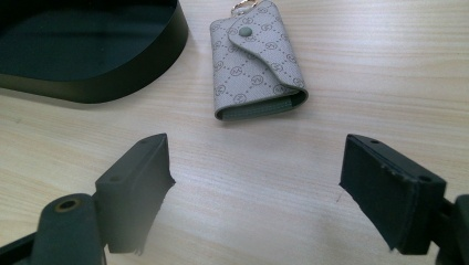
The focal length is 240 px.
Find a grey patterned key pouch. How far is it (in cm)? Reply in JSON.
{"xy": [257, 61], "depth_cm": 17.3}
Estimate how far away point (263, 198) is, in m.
0.14
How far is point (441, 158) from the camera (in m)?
0.14
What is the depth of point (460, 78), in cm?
16.1
